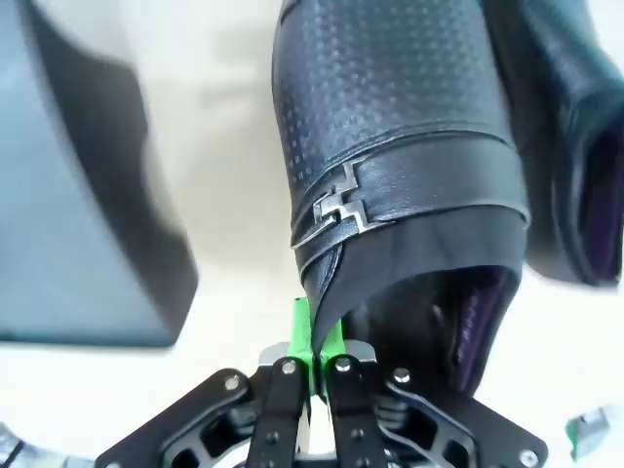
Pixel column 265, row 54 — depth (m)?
0.196 m from the camera.
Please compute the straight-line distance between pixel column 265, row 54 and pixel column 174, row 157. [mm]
Just about 92 mm.
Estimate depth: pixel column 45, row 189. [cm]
The depth is 16.3 cm.
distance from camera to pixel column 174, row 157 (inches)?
8.9 in, roughly.
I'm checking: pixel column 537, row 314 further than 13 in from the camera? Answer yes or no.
no
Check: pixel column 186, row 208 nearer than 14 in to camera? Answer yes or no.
yes
